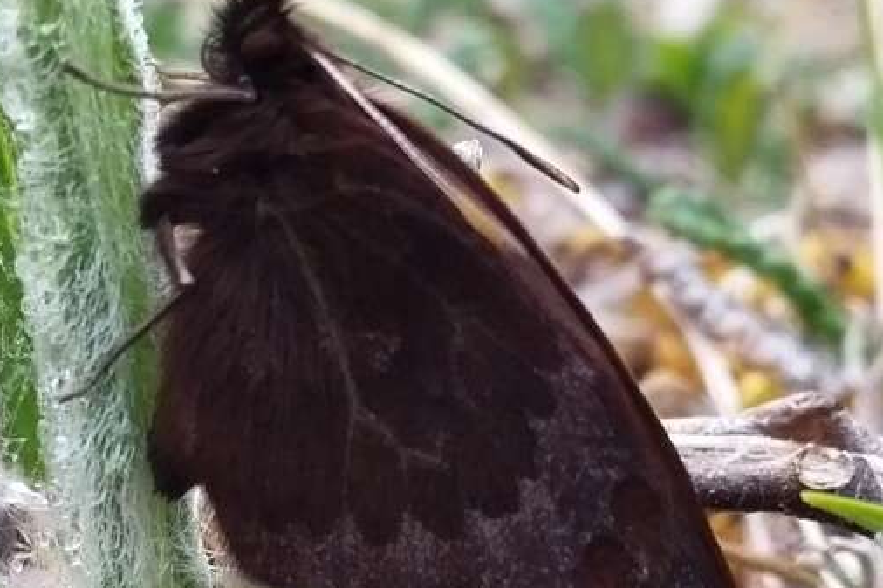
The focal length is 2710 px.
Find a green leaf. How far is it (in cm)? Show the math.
Pixel: (749, 255)
Endpoints: (658, 189), (845, 325)
Span in the image = sqrt((845 - 658)^2 + (325 - 189)^2) = 231 px
True span: about 1.3 cm
Depth = focal length * true span / span in the image = 2710 * 1.3 / 231 = 15.3 cm
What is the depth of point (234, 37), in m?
0.101
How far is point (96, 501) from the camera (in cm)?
9.4
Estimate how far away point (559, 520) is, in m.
0.101
